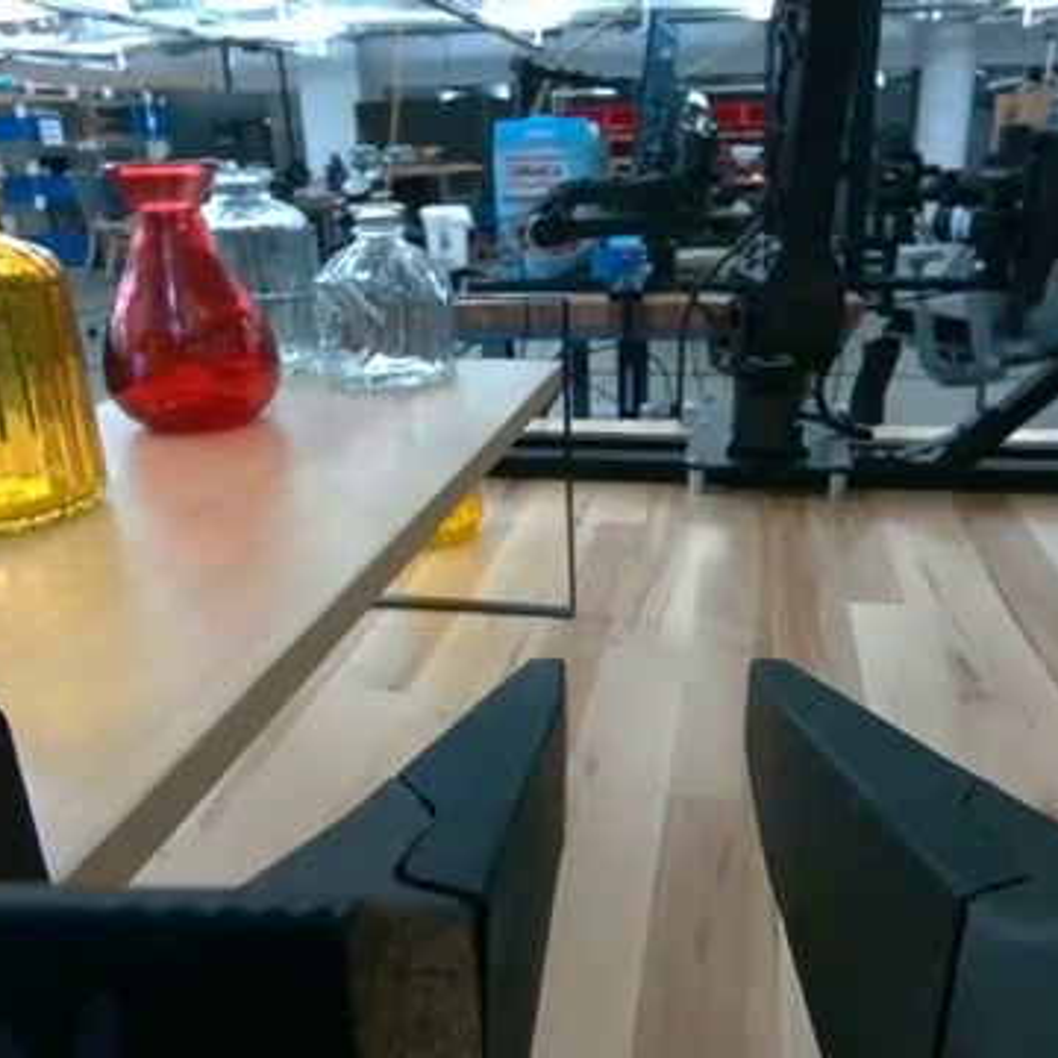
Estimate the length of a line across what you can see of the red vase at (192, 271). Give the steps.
True size: about 10.3 cm
Edges: (192, 163), (192, 430)
Apparent size = 430 - 163 = 267 px
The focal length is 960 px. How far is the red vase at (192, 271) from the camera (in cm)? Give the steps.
Depth = focal length * true size / apparent size = 960 * 10.3 / 267 = 37.0 cm
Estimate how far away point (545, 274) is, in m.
2.02
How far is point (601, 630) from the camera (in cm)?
53.0
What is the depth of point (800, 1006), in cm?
29.1
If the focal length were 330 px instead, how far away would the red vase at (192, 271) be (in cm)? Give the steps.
Depth = focal length * true size / apparent size = 330 * 10.3 / 267 = 12.7 cm
